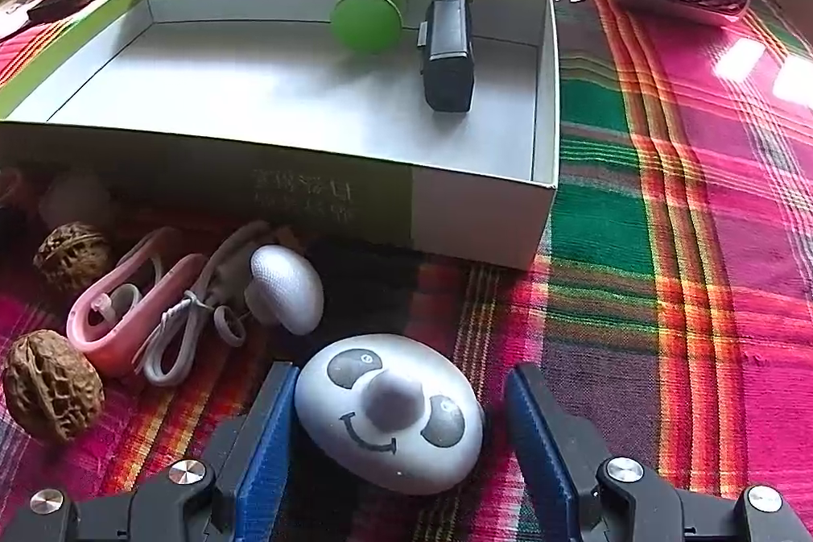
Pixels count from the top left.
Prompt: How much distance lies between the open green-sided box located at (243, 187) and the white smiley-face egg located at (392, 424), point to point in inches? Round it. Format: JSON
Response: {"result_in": 3}

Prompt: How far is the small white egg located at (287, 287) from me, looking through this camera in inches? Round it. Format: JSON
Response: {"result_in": 5}

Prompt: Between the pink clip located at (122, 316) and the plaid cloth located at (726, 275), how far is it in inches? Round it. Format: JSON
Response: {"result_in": 8}

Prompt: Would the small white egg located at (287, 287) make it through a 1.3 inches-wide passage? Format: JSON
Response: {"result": true}

